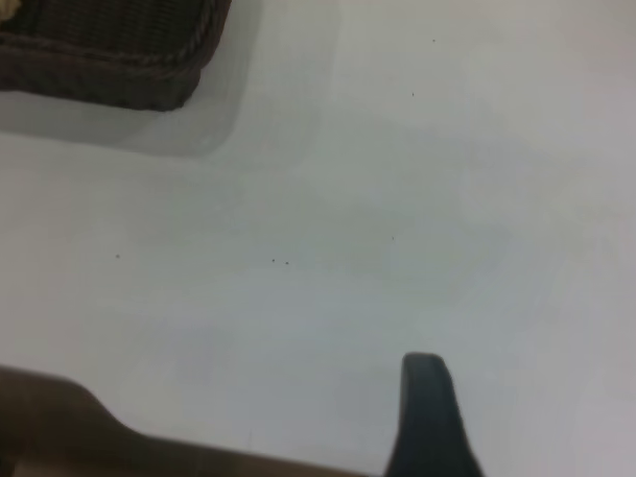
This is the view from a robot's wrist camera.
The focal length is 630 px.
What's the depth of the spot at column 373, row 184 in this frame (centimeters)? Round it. 47 centimetres
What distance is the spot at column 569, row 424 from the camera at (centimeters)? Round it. 41 centimetres
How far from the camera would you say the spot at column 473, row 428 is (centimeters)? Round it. 41 centimetres
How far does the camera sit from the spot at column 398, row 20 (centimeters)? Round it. 53 centimetres
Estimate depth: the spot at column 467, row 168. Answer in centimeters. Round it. 48 centimetres
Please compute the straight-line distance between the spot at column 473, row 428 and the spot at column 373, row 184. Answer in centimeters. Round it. 18 centimetres
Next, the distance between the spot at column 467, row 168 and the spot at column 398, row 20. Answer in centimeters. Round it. 15 centimetres
